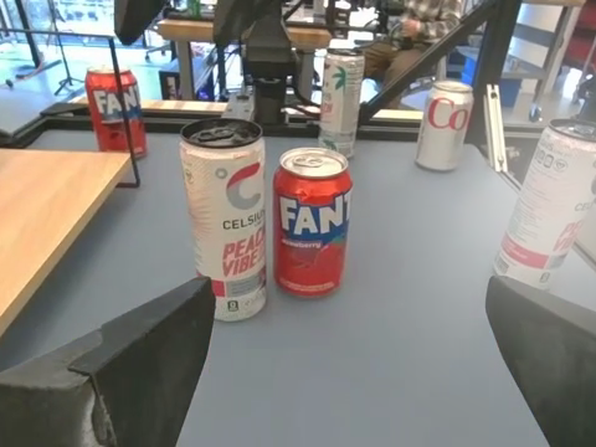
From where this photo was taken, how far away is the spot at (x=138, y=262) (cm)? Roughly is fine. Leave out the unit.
42
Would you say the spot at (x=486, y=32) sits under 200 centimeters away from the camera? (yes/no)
Yes.
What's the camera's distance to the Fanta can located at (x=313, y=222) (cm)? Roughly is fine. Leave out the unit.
33
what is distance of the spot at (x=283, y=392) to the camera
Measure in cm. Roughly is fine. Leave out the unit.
30
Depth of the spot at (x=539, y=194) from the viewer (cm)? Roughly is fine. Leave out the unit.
36
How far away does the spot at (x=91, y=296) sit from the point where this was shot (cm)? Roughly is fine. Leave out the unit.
38
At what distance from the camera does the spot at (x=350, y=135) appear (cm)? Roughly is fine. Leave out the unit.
66
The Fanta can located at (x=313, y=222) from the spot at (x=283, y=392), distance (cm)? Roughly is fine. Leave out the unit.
13
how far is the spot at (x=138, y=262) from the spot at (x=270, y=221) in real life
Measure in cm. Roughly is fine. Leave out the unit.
16
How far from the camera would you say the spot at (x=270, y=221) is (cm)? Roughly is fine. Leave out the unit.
50
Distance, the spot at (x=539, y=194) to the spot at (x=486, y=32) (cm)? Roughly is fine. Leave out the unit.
46
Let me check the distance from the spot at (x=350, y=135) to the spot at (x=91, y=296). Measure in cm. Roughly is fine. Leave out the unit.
45
